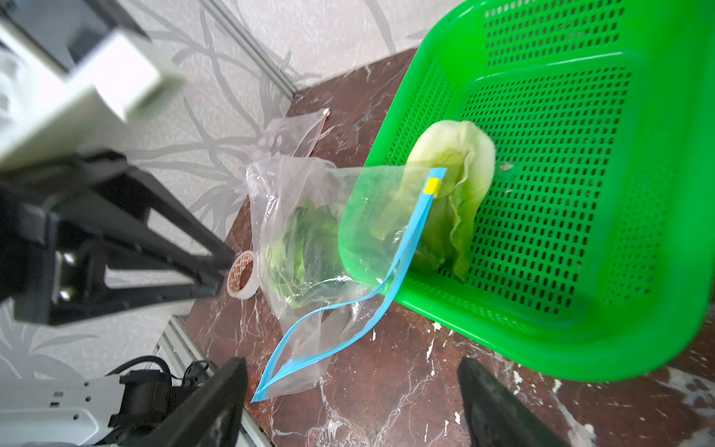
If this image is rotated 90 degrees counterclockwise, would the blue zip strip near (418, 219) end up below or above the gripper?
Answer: Above.
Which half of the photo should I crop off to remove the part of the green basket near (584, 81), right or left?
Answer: Right.
